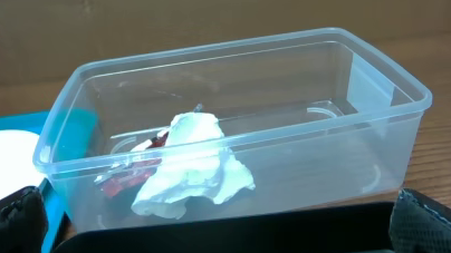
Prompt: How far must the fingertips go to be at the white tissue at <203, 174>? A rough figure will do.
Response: about 20 cm

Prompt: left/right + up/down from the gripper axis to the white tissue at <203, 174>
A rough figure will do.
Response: left by 1 cm, down by 12 cm

